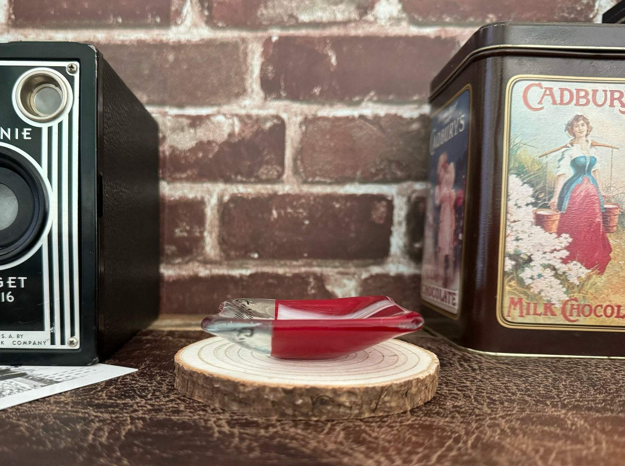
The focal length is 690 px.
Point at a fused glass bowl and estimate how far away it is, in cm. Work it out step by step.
Position in the image: (310, 324)
Edge pixels: (202, 328), (421, 322)
Size in pixels = sqrt((421 - 202)^2 + (328 - 322)^2) = 219 px
Physical size ≈ 9.2 cm
Depth = focal length * physical size / size in pixels = 690 * 9.2 / 219 = 29.0 cm
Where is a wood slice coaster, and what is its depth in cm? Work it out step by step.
Position in the image: (307, 380)
Edge pixels: (176, 377), (437, 383)
Size in pixels = sqrt((437 - 176)^2 + (383 - 377)^2) = 261 px
Physical size ≈ 10.5 cm
Depth = focal length * physical size / size in pixels = 690 * 10.5 / 261 = 27.8 cm
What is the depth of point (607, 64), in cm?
34.7
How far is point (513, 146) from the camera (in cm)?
34.9
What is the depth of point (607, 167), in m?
0.348
